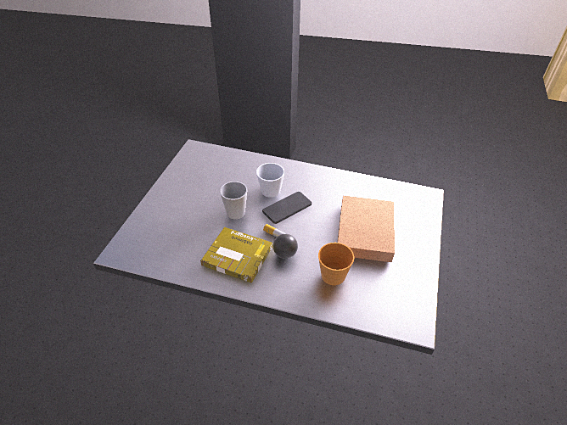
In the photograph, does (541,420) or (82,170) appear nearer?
(541,420)

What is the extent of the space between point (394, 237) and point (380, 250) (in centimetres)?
6.3

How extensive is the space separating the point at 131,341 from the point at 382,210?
1219 millimetres

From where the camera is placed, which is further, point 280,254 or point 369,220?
point 369,220

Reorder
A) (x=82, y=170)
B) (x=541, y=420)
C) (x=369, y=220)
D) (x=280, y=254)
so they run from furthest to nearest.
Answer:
(x=82, y=170)
(x=541, y=420)
(x=369, y=220)
(x=280, y=254)

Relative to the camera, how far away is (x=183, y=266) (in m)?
1.174

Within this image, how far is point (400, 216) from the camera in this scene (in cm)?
130.8

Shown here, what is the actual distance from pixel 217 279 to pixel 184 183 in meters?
0.394

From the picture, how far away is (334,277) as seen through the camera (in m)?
1.099

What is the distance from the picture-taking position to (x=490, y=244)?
2.244m

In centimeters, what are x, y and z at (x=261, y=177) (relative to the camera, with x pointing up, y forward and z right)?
(10.7, 136.7, -6.5)

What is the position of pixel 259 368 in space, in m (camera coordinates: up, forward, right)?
(-0.626, 1.781, -0.095)

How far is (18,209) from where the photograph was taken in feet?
7.884

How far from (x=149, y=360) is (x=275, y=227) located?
3.027ft

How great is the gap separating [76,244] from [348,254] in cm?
162.1

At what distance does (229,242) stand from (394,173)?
1.675 meters

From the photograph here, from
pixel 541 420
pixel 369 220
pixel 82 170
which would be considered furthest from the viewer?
pixel 82 170

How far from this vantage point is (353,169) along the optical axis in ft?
8.729

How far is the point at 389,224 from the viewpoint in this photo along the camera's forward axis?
4.039 feet

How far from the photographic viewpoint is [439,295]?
202.4cm

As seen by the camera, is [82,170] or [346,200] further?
[82,170]

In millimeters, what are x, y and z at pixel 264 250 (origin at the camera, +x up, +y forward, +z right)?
(-102, 1186, -50)

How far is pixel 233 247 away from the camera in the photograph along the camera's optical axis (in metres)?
1.194
